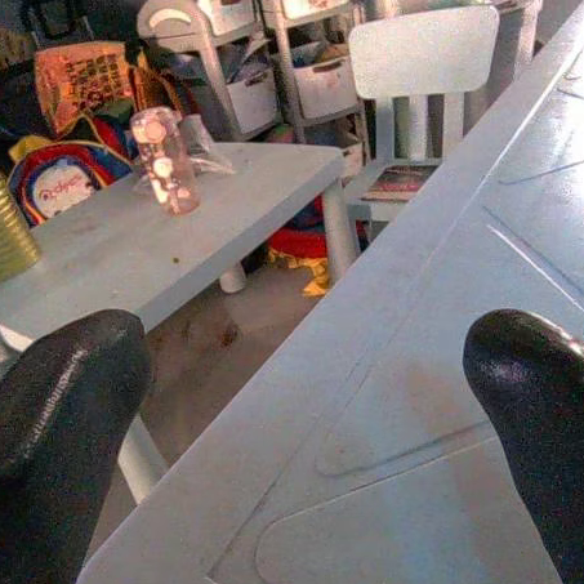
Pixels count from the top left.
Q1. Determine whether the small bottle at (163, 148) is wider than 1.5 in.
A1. Yep

